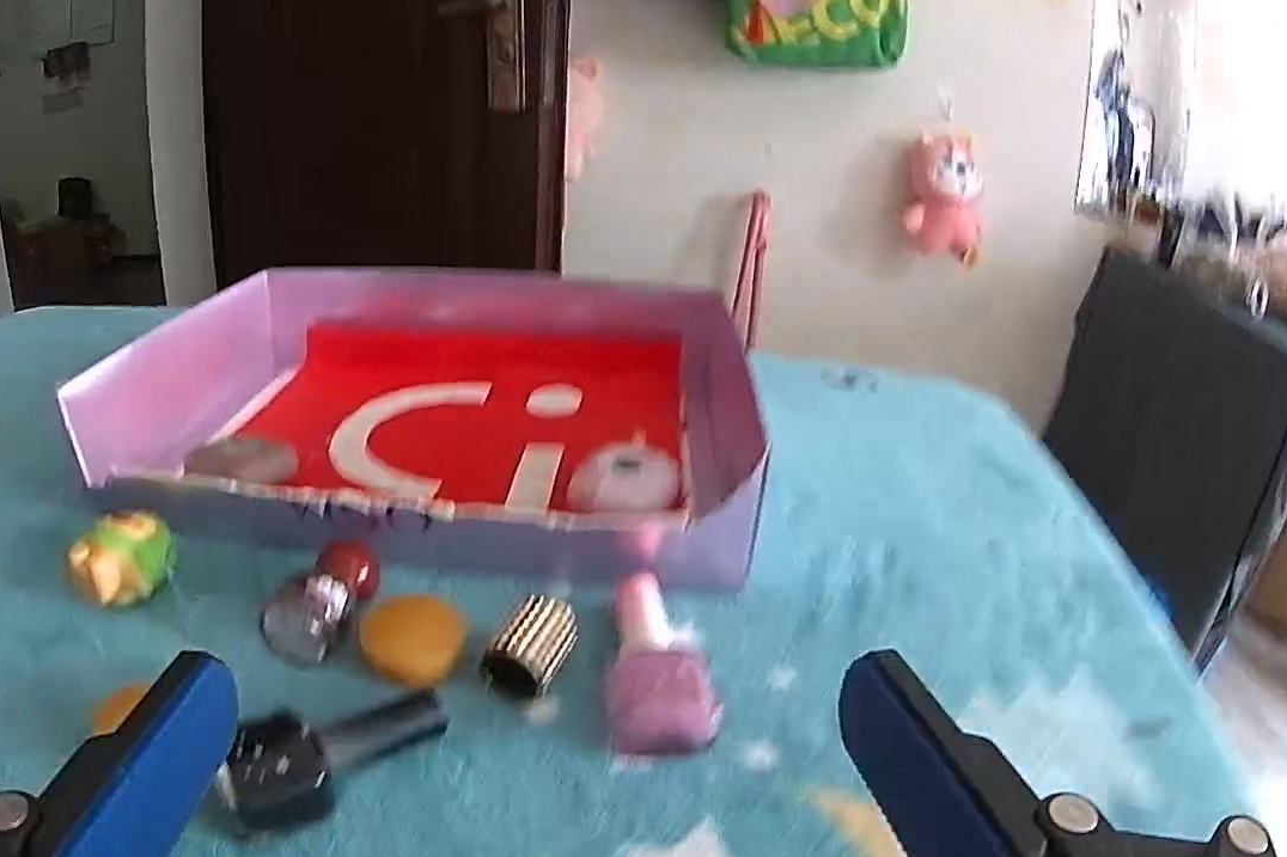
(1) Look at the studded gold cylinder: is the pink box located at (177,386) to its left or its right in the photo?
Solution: left
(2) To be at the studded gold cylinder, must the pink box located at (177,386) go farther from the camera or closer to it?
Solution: closer
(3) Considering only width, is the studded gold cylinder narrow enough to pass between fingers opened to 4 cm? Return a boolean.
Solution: true
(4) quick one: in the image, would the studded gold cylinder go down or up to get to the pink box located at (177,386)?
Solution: up
